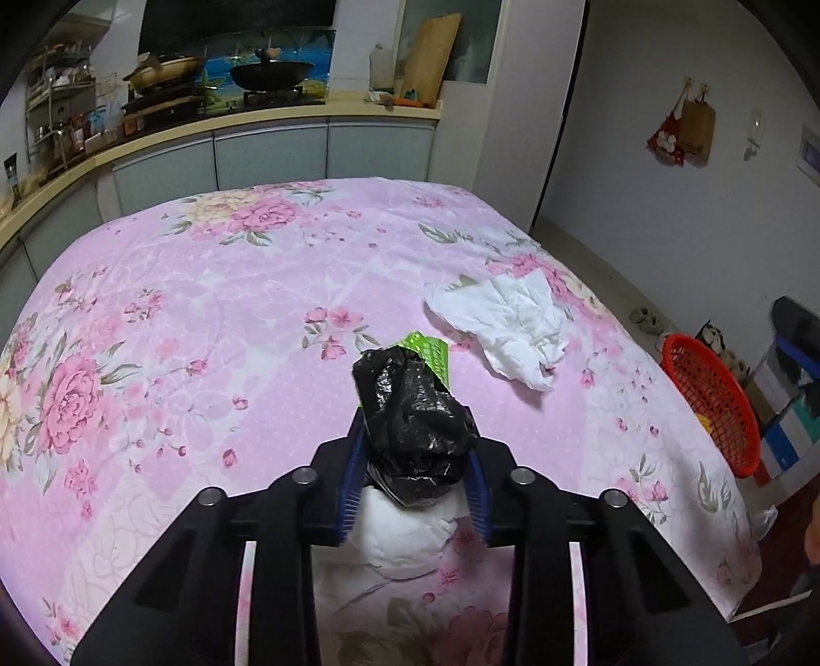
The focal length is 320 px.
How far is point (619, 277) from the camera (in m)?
1.730
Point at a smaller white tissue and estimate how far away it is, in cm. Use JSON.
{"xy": [516, 320], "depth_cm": 20.0}
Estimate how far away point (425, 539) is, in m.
0.103
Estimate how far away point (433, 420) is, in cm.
9.6
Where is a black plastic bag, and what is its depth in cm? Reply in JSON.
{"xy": [423, 433], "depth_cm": 9.4}
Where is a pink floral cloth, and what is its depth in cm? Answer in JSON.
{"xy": [183, 352], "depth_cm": 16.5}
